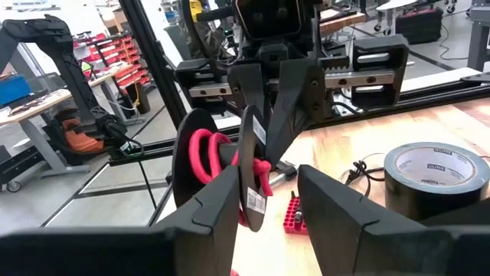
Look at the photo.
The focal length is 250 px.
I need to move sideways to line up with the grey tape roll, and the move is 26 cm right.
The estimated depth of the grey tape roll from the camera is 35 cm.
